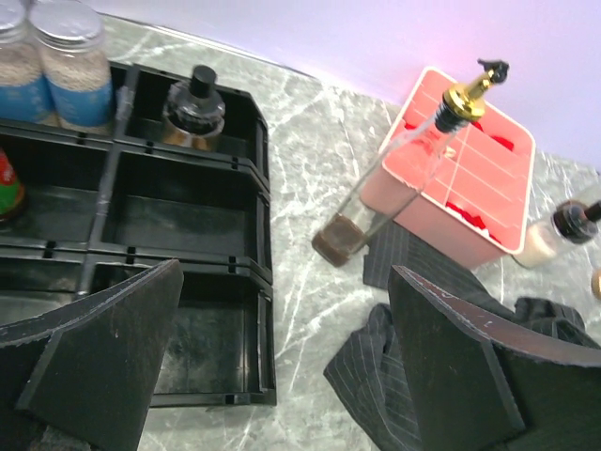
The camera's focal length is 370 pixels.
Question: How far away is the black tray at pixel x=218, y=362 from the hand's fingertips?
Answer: From the fingertips, the distance to the black tray at pixel x=218, y=362 comes to 265 millimeters.

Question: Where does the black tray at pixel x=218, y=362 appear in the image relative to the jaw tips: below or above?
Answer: The black tray at pixel x=218, y=362 appears below the jaw tips in the image.

